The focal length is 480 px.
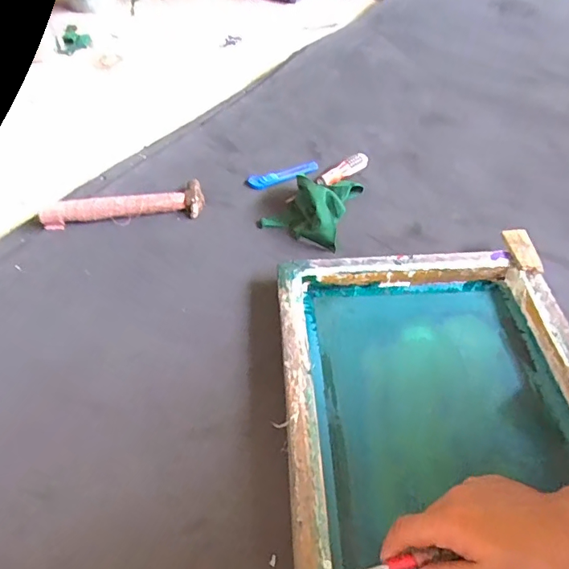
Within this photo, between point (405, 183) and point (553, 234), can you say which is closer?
point (553, 234)

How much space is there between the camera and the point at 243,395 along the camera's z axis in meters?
0.592

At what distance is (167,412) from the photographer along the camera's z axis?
583mm

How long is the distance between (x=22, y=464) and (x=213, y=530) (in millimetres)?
231

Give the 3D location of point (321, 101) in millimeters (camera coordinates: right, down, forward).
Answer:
(77, -379, 993)

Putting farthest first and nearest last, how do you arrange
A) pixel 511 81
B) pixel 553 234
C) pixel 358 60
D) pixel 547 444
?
pixel 358 60
pixel 511 81
pixel 553 234
pixel 547 444

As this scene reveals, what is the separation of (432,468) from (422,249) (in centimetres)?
33.6

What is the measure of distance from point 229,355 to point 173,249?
226 mm

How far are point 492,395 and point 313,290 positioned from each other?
10.40 inches

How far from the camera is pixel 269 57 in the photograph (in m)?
1.339

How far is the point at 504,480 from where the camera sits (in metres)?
0.398

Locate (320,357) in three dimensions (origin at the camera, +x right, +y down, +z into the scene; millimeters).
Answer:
(45, 92, 606)

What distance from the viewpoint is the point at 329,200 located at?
0.754 metres

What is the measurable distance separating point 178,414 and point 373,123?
2.180 ft

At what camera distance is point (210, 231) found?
30.54 inches

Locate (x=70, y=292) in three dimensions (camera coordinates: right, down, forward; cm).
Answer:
(-32.2, 1.1, 72.0)

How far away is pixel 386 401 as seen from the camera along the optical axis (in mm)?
574

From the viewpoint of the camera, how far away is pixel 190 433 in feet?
1.860

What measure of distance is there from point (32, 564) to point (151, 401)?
0.197m

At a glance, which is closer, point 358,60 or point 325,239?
point 325,239

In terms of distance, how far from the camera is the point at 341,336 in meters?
0.623

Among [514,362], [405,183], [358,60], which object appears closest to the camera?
[514,362]
